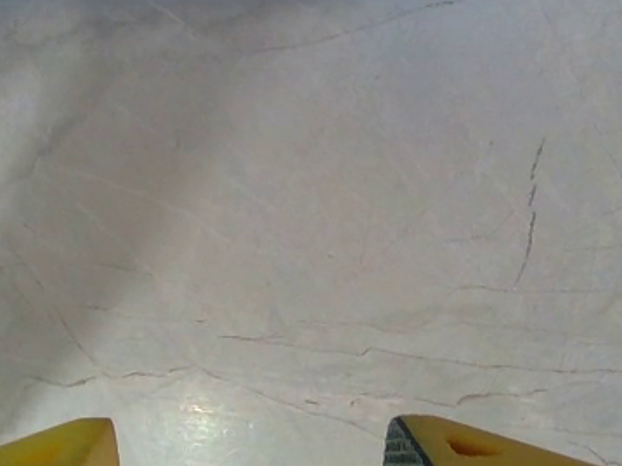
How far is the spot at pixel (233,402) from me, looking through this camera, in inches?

Roughly 9.7 in.

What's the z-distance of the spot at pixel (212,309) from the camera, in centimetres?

23.5 cm from the camera.

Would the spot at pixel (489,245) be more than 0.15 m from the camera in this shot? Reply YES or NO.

YES

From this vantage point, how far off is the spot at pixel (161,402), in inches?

The depth is 9.8 in.

